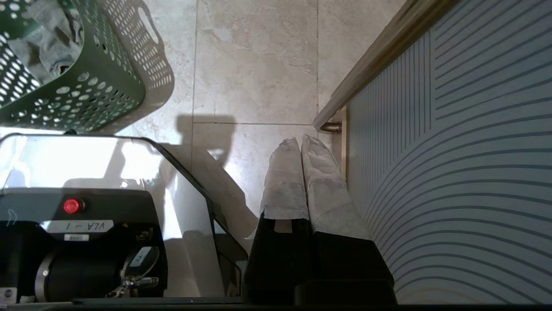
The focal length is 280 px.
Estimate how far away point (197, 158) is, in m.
0.720
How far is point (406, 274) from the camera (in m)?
0.351
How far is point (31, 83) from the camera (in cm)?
65.4
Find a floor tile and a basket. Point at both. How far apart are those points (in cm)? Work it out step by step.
Floor tile: pixel (255, 58), depth: about 74.0 cm
Basket: pixel (96, 92), depth: about 52.4 cm
Difference in the image plane: about 32.0 cm
Depth difference = 74.0 - 52.4 = 21.6 cm
Straight-line distance = sqrt(difference in the image plane^2 + depth difference^2) = sqrt(32.0^2 + 21.6^2) = 38.6 cm
